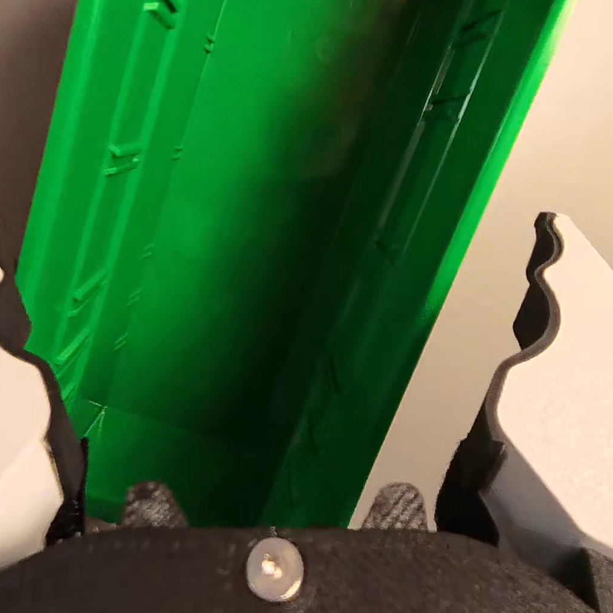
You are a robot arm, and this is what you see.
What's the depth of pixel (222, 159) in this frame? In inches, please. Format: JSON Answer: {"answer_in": 7.7}
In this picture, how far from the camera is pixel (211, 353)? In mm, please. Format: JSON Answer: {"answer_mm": 230}
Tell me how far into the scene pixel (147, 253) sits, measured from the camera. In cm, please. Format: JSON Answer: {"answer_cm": 20.3}
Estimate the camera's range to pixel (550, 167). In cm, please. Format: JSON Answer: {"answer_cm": 30.0}
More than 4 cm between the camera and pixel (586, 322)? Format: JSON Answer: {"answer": true}
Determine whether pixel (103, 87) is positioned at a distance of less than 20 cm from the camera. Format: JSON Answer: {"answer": true}
